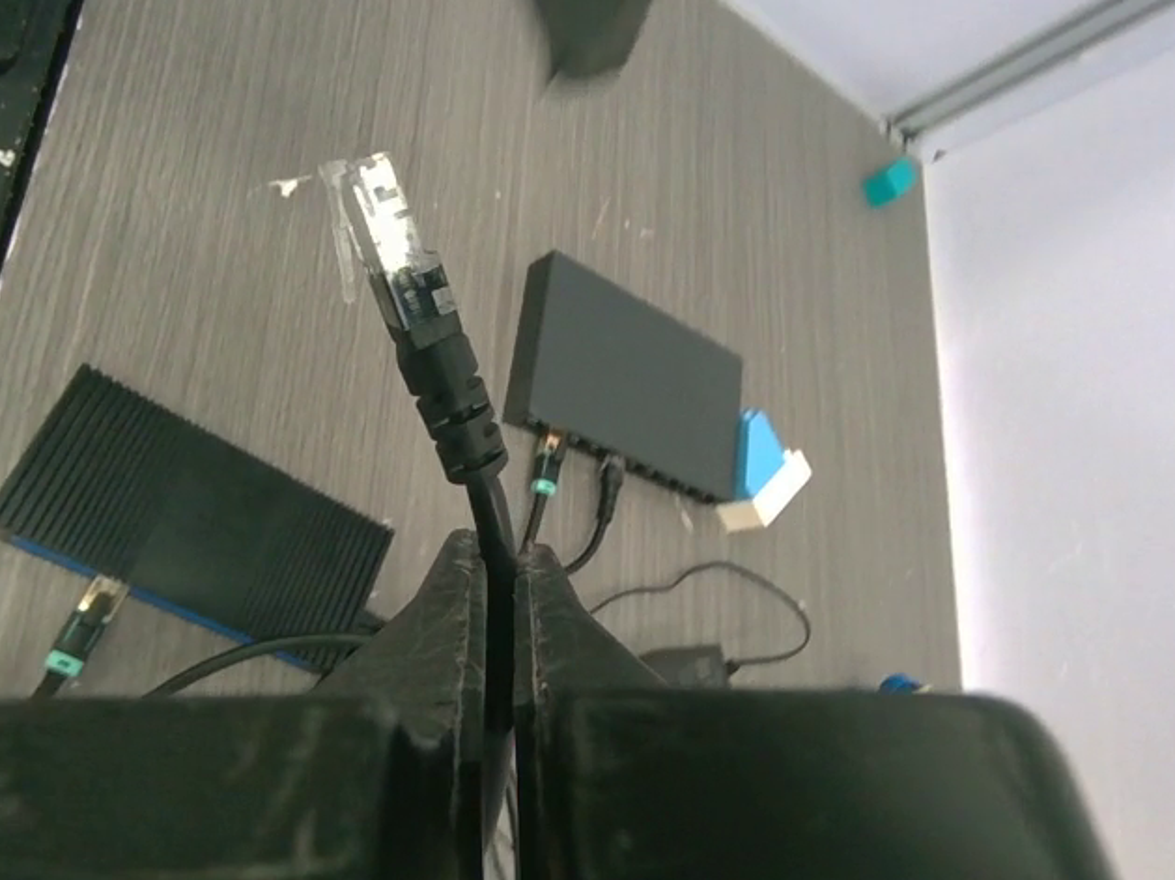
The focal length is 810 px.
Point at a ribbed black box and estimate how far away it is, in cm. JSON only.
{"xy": [187, 514], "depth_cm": 30.4}
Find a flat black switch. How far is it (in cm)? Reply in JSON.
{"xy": [634, 393], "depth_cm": 45.9}
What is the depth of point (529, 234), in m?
0.469
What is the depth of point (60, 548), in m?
0.278
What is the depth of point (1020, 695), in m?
0.640
